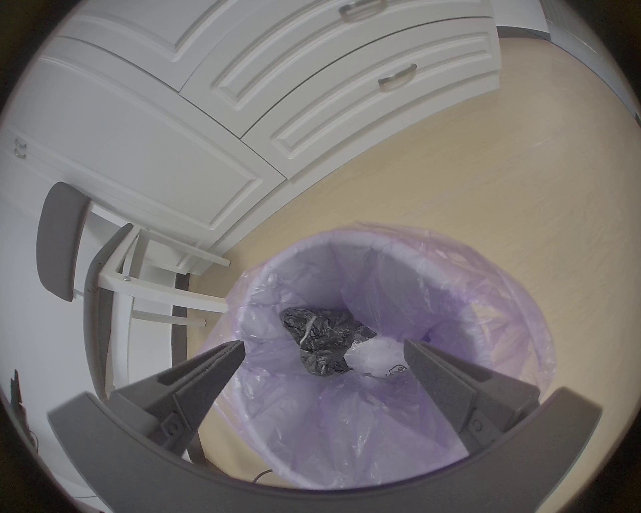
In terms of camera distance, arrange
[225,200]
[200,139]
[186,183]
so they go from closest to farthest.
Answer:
[200,139] → [186,183] → [225,200]

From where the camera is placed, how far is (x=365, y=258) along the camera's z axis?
0.414 feet

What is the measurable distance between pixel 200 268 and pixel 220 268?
179 millimetres

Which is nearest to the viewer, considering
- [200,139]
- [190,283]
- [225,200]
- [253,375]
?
[253,375]

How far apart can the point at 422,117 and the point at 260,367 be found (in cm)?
68.2

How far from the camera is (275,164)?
437mm

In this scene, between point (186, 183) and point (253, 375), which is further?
point (186, 183)

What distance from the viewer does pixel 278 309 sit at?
0.195 meters

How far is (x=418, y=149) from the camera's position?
1.216ft

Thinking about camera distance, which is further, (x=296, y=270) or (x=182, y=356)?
(x=182, y=356)

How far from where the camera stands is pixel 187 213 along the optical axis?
0.491 m

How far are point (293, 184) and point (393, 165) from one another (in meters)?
0.302

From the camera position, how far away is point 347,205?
1.458 feet

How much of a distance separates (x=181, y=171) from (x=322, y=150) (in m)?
0.393

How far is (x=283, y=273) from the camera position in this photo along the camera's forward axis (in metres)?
0.168

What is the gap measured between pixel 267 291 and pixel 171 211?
56.0 centimetres

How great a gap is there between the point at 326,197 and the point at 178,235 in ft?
1.922

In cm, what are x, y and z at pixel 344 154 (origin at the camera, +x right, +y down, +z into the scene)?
(7.2, -30.2, 46.5)

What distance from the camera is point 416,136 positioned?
382 millimetres

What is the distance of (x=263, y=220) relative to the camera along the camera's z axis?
64.2cm

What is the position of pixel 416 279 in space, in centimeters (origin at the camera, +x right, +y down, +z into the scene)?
(5.9, 1.4, 9.8)

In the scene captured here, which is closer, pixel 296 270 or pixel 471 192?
pixel 296 270

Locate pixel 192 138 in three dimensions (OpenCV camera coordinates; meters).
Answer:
(-0.305, -0.284, 0.301)
